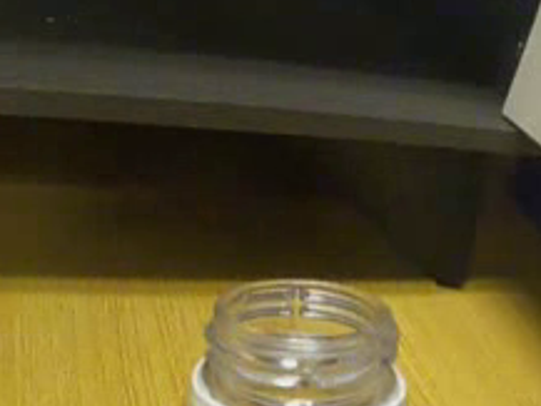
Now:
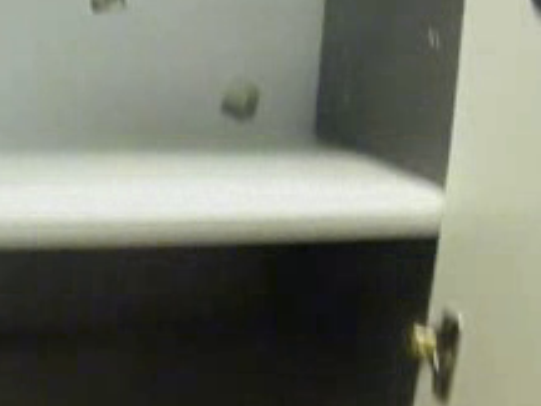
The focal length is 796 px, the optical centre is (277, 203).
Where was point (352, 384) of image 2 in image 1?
[424, 54]
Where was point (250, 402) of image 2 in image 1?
[308, 43]
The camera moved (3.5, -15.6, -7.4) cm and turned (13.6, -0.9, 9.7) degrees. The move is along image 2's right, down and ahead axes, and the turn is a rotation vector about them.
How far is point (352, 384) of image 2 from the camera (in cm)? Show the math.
Match in image 1: (424, 54)
Lens distortion: too large to triangulate
Estimated depth ≈ 57.3 cm
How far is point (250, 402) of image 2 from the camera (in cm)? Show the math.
Match in image 1: (308, 43)
Lens distortion: too large to triangulate
Estimated depth ≈ 54.1 cm
